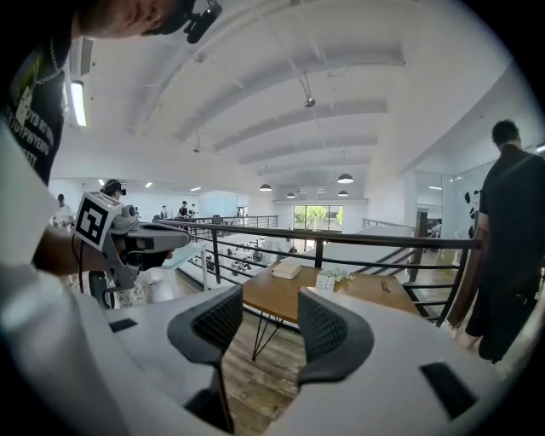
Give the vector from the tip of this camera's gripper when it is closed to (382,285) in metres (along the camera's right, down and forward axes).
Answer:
(0.702, 0.353, 0.509)

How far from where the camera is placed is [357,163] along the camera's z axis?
4547 millimetres

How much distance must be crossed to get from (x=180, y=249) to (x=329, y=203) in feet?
20.032

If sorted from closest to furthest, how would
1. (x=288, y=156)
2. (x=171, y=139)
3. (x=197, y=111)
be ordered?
(x=197, y=111)
(x=171, y=139)
(x=288, y=156)

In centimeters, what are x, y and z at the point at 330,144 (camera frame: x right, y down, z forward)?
(199.6, -264.6, 381.0)

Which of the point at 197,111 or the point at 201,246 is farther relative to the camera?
the point at 197,111

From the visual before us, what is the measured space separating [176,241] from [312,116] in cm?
387.1

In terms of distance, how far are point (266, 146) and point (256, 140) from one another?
520mm

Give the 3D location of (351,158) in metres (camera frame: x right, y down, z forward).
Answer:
(3.293, -2.626, 4.594)

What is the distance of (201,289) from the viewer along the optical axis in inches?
66.69

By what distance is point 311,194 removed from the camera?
5944 mm

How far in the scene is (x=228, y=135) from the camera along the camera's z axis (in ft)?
12.002

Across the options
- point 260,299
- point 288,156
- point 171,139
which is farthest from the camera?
point 288,156

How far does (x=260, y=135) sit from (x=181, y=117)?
2.345m

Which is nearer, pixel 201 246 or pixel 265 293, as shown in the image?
pixel 265 293

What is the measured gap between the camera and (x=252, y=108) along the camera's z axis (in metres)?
2.525

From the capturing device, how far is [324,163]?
199.97 inches

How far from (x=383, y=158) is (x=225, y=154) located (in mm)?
5706

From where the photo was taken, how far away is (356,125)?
9.113 ft

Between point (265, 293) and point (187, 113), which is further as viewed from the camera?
point (187, 113)

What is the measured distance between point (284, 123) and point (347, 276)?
3796 mm

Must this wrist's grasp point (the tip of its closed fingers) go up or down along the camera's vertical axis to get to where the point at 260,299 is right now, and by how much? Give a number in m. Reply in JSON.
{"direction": "down", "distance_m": 0.348}

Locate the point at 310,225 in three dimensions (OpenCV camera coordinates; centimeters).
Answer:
(185.8, 18.6, 617.5)

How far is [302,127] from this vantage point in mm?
3232

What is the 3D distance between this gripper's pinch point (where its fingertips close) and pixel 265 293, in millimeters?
657

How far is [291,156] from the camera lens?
486.8 cm

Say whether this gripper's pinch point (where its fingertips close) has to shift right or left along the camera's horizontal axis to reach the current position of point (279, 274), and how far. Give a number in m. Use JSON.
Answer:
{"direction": "right", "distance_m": 0.057}
